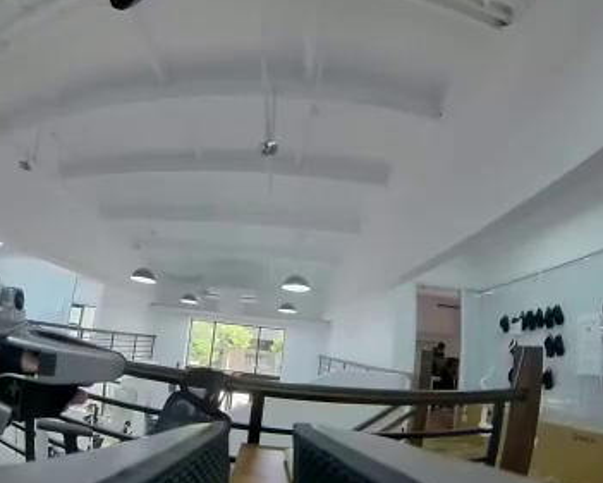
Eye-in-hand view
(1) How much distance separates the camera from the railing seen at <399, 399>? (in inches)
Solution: 42.3
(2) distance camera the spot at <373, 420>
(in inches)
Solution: 86.3
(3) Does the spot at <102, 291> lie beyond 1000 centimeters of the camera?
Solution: No.
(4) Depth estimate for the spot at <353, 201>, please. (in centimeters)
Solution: 434.8
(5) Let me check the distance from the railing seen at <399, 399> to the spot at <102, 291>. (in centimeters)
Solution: 613.8
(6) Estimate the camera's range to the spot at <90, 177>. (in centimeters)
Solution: 352.3
